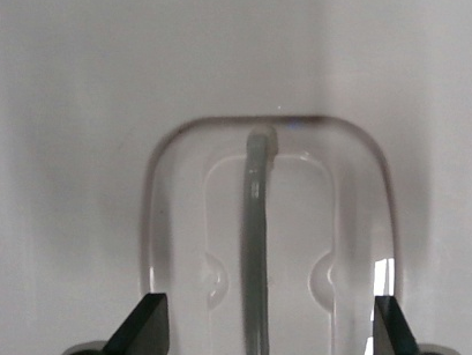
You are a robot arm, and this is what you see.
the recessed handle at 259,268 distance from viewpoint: 16.5 centimeters.
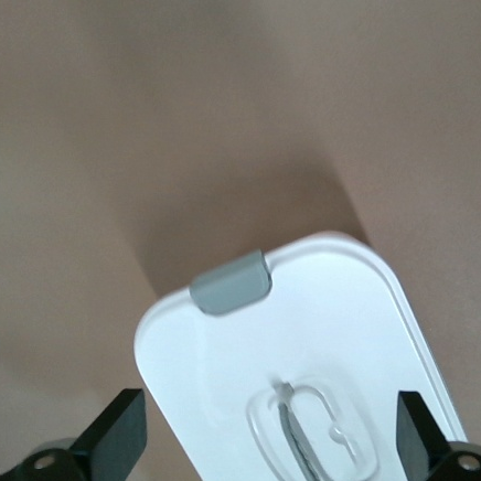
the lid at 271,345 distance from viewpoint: 34.4 centimeters.
